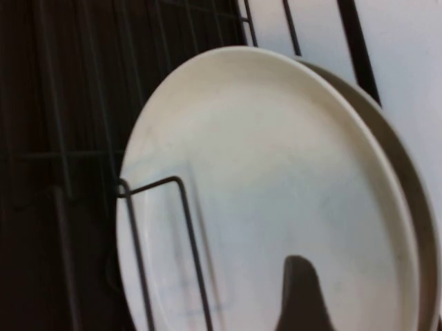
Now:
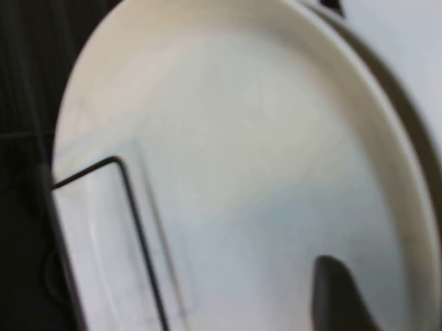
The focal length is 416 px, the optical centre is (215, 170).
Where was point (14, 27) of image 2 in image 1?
[95, 64]
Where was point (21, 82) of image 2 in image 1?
[98, 109]
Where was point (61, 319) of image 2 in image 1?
[116, 307]
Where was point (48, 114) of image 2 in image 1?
[117, 136]
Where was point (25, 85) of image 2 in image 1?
[101, 112]
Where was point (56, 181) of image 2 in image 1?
[121, 191]
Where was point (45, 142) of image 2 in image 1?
[113, 159]
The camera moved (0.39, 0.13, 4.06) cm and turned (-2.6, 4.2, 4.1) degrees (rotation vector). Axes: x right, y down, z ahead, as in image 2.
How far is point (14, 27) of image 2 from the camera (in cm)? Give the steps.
Same point in image 1: (95, 64)
Lens distortion: small
Corrected for the turn = (95, 64) rotated by (2.6, -4.2, -4.1) degrees = (51, 51)
Shift in x = 51 - 14 = 37 px
Pixels from centre = 51 - 215 = -164 px
Depth = (focal length * move right - pixels from centre * move ahead) / shift = (416 * 0.39 - (-164) * 4.06) / 37 = (162.24 - (-665.84)) / 37 = 828.08 / 37 = 22.4 cm
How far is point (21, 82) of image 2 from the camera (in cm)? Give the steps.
Same point in image 1: (98, 109)
Lens distortion: small
Corrected for the turn = (98, 109) rotated by (2.6, -4.2, -4.1) degrees = (58, 98)
Shift in x = 58 - 21 = 37 px
Pixels from centre = 58 - 215 = -157 px
Depth = (focal length * move right - pixels from centre * move ahead) / shift = (416 * 0.39 - (-157) * 4.06) / 37 = (162.24 - (-637.42)) / 37 = 799.66 / 37 = 21.6 cm
